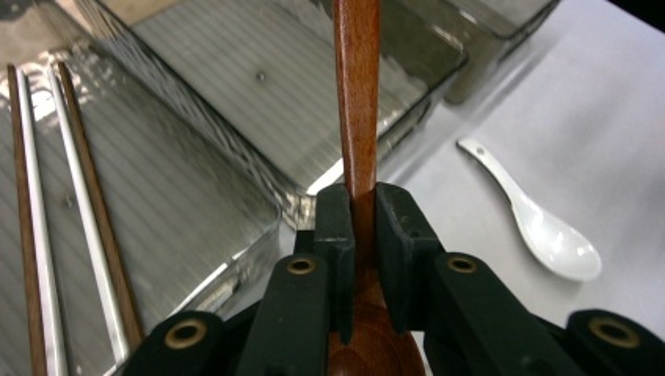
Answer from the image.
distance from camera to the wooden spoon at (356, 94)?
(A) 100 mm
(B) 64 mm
A
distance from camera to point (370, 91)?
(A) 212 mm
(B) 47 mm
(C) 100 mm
C
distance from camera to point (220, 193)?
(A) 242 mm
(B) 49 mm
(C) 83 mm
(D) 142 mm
A
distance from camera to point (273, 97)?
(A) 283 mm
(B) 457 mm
A
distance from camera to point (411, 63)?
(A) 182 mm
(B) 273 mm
B
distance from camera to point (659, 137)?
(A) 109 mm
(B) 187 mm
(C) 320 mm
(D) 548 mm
C
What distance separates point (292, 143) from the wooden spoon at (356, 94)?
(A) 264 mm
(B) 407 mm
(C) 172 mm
C
